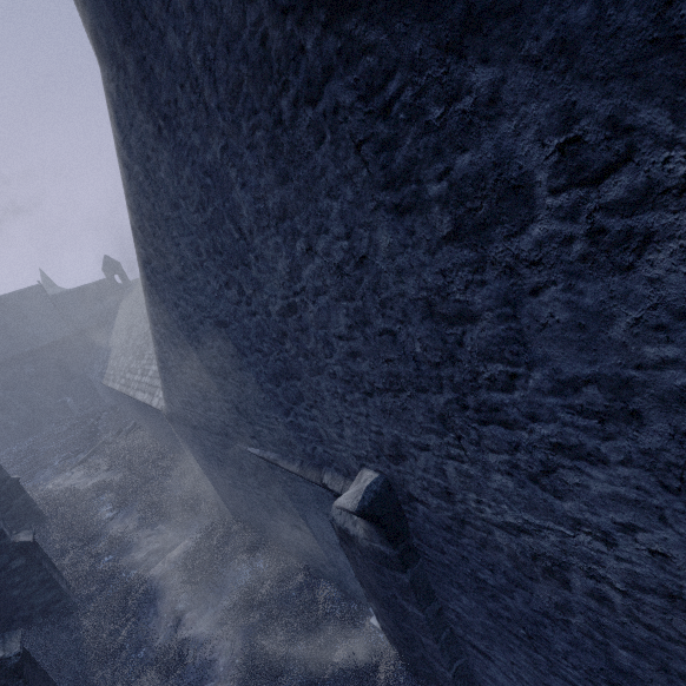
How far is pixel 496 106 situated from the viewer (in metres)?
1.44

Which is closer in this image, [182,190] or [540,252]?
[540,252]

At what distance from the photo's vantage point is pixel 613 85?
1.16 meters

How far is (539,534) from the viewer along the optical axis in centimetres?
236

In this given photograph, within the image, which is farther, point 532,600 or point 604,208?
point 532,600

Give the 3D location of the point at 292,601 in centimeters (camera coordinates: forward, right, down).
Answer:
(646, -83, 433)

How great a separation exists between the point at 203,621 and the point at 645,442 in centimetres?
839

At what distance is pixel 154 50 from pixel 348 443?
4.06 metres

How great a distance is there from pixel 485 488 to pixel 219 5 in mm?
3626

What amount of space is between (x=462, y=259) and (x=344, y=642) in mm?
6024

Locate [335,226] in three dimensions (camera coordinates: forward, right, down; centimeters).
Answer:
(252, -5, -78)

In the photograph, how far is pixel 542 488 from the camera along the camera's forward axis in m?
2.16

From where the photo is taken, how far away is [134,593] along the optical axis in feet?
27.8

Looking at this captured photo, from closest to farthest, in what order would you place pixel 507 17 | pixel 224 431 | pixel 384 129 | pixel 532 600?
pixel 507 17 < pixel 384 129 < pixel 532 600 < pixel 224 431

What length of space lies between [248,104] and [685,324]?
2.82 metres

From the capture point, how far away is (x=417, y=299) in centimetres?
224

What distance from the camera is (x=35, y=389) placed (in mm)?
37604

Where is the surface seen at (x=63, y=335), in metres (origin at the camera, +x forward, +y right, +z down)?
(38.77, -28.25, -0.82)

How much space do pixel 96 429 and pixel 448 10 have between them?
28349mm

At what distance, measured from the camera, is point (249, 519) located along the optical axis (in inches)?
345

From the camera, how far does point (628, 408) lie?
5.18ft

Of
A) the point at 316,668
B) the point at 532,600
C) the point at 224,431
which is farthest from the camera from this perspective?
the point at 224,431

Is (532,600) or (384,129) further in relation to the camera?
(532,600)
